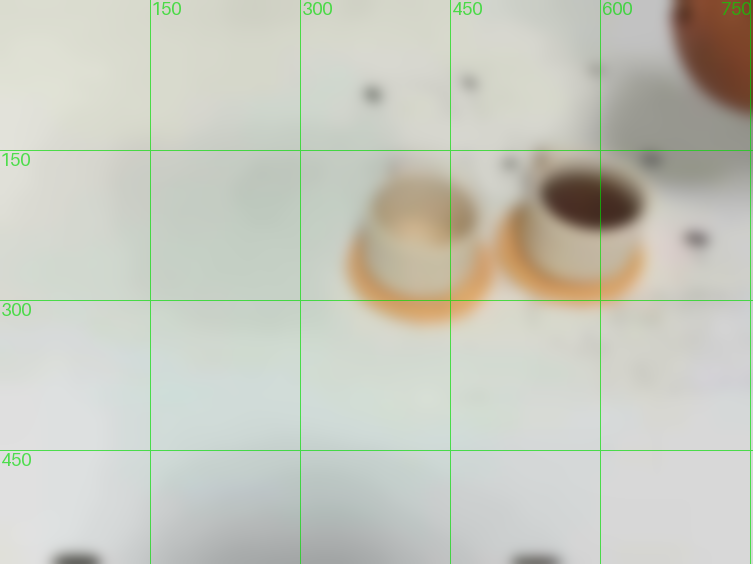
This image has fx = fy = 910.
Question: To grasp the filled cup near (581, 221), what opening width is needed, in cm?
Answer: I'd put it at 5.4 centimetres.

